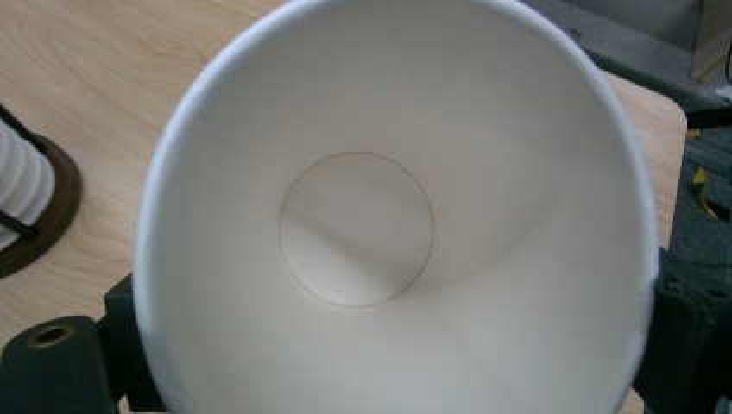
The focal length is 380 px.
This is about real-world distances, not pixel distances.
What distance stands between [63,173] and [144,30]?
15.0 centimetres

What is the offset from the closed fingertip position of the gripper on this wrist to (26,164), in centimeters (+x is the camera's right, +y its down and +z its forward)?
(-20.4, -3.1, 10.2)

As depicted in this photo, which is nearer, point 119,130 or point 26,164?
point 26,164

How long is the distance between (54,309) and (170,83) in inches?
6.99

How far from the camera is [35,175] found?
22.0 cm

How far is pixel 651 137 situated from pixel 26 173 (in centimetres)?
45.4

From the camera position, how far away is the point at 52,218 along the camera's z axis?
228mm

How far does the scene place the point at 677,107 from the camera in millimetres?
337

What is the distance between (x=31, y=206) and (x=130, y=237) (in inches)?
2.13

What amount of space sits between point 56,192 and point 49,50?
0.473ft

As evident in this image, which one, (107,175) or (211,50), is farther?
(211,50)

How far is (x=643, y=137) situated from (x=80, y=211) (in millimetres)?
434

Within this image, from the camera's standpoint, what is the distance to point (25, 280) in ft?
0.723

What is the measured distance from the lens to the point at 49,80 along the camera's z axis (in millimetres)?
286

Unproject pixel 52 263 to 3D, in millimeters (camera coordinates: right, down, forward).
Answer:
(-190, 34, 226)

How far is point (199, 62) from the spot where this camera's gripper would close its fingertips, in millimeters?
272

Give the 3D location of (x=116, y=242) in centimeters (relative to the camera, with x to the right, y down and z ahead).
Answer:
(-15.7, 2.3, 23.5)

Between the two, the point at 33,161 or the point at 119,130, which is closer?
the point at 33,161

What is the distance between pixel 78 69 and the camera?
29.3cm

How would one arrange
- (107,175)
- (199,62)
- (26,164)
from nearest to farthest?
(26,164)
(107,175)
(199,62)

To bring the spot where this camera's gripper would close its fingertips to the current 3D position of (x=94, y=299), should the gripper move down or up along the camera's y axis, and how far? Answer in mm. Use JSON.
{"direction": "down", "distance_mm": 48}

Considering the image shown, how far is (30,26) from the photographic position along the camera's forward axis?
30.7cm

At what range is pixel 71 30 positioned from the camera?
0.310 metres

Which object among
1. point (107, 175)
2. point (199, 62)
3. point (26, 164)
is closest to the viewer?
point (26, 164)

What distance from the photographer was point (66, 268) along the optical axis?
0.225 meters

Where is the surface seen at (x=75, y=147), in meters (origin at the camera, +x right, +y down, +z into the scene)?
(-0.205, -0.042, 0.262)
